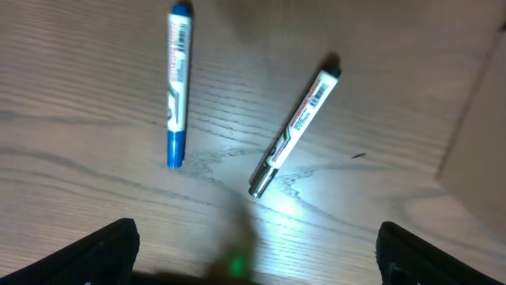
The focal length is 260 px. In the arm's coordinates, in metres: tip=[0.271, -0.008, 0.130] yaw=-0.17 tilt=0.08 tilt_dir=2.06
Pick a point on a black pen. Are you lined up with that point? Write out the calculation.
Black pen: at (294, 126)
Spot straight below the gripper: (262, 117)
Error right in the image ≈ 0.028 m
Error up in the image ≈ -0.003 m
Image right, in the arm's axes = (cos(yaw), sin(yaw)) = (cos(-0.17), sin(-0.17)) = (0.986, -0.169)
Image up, in the arm's axes = (-sin(yaw), cos(yaw)) = (0.169, 0.986)
Move = error right * image right + error up * image up = 0.028 * (0.986, -0.169) + (-0.003) * (0.169, 0.986) = (0.027, -0.008) m
New position = tip + move = (0.271, -0.008) + (0.027, -0.008) = (0.298, -0.016) m
Distance to move = sqrt(0.027^2 + (-0.008)^2) = 0.028 m
Lined up (within 0.02 m)? 0.028 >= 0.02, so no
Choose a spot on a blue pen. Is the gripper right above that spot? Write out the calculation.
Blue pen: at (178, 87)
Spot straight below the gripper: (262, 117)
Error right in the image ≈ -0.069 m
Error up in the image ≈ 0.028 m
Image right, in the arm's axes = (cos(yaw), sin(yaw)) = (cos(-0.17), sin(-0.17)) = (0.986, -0.169)
Image up, in the arm's axes = (-sin(yaw), cos(yaw)) = (0.169, 0.986)
Move = error right * image right + error up * image up = -0.069 * (0.986, -0.169) + 0.028 * (0.169, 0.986) = (-0.063, 0.039) m
New position = tip + move = (0.271, -0.008) + (-0.063, 0.039) = (0.208, 0.031) m
Distance to move = sqrt((-0.063)^2 + 0.039^2) = 0.074 m
Lined up (within 0.02 m)? 0.074 >= 0.02, so no
